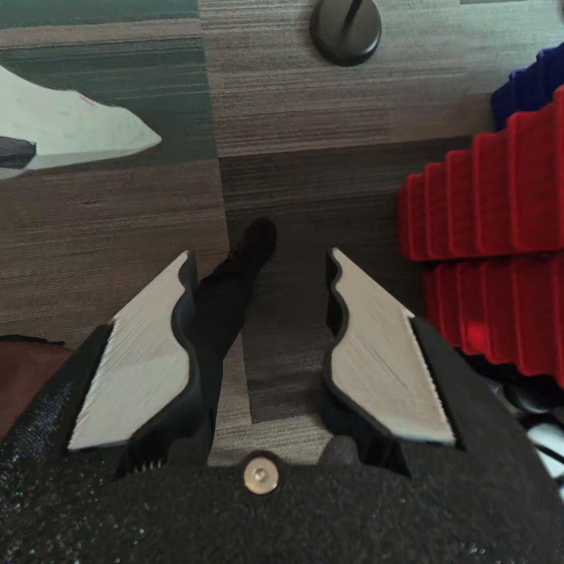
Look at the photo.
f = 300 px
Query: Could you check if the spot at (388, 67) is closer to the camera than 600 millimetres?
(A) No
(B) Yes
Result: A
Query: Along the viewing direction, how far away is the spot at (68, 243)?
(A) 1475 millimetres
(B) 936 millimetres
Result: B
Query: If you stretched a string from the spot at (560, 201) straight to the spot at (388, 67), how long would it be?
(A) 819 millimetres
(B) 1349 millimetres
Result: A
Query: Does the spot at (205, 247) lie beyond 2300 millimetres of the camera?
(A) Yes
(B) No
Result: B
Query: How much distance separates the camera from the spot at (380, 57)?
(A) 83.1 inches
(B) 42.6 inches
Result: B
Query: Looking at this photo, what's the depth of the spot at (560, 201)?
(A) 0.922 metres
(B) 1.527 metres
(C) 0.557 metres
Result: C
